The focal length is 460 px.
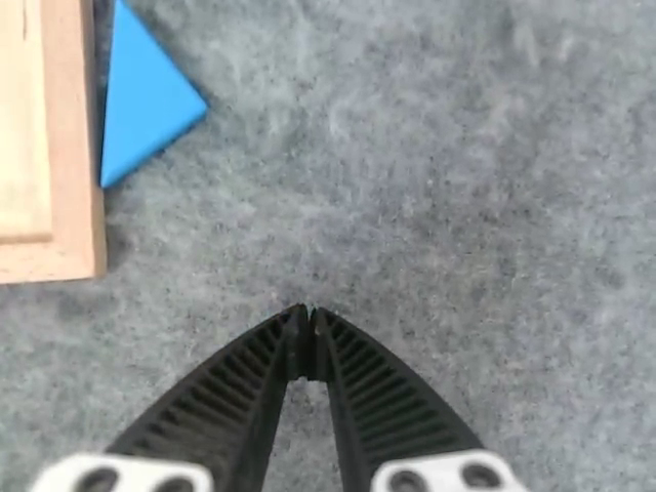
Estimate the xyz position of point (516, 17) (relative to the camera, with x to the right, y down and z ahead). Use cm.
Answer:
(6.1, -7.0, 14.7)

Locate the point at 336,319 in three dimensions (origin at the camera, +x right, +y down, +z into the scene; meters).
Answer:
(0.003, 0.020, 0.121)

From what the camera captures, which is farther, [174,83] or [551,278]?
[551,278]

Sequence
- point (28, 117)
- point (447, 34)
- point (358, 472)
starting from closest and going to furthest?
point (358, 472) → point (28, 117) → point (447, 34)

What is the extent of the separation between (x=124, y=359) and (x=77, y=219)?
40mm

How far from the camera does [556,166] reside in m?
0.15

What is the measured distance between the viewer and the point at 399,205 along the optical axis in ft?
0.46

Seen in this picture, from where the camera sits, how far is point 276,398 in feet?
0.35

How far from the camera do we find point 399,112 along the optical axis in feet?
0.46

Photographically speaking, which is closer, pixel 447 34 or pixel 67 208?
pixel 67 208

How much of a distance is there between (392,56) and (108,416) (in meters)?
0.13

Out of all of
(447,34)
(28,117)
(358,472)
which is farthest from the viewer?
(447,34)

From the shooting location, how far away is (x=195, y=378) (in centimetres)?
9.6

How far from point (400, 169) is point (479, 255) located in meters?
0.04

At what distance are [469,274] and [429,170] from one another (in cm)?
3.4

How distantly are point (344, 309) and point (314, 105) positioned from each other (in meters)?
0.06

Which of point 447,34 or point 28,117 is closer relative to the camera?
point 28,117

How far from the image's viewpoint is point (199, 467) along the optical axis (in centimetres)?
7.3

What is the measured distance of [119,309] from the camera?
0.419ft

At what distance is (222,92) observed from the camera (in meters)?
0.13

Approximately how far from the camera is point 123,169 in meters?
0.12

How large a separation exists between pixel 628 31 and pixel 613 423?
0.13m

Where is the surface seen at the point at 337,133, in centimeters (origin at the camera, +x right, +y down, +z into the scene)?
(0.4, -3.2, 13.7)
